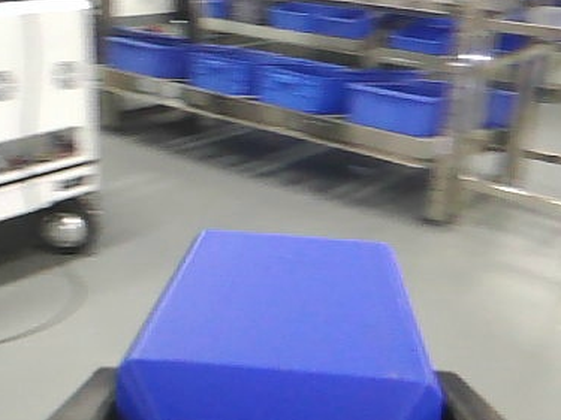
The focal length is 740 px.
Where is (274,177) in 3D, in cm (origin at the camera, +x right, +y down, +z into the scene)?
(-2.6, -15.0, 338.4)

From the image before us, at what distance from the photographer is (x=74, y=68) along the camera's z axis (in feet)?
7.53

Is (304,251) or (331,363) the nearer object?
(331,363)

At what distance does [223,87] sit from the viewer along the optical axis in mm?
3367

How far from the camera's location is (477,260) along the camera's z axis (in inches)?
102.46

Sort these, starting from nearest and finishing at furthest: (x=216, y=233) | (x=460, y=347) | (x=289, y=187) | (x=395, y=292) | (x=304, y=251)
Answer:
(x=395, y=292) < (x=304, y=251) < (x=216, y=233) < (x=460, y=347) < (x=289, y=187)

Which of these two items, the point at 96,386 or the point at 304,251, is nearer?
the point at 96,386

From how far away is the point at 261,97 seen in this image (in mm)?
3221

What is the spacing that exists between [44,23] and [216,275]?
86.25 inches

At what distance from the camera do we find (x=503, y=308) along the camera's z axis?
2279 millimetres

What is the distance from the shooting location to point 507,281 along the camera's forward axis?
245.8 centimetres

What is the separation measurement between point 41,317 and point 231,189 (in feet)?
4.10

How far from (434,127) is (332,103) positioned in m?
0.48

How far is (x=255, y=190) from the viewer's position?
322.7 centimetres

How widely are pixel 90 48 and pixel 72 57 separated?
3.12 inches

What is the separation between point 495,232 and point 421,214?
305mm

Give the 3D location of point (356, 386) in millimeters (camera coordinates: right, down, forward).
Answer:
(11, 26, 107)

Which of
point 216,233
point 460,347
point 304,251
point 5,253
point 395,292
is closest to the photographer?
point 395,292

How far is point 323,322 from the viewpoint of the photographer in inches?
5.16

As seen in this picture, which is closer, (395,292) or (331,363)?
(331,363)

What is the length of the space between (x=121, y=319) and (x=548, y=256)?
4.984ft

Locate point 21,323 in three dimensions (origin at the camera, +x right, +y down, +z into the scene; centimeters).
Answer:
(-73.2, 32.3, 209.5)

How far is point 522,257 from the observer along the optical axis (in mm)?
2642
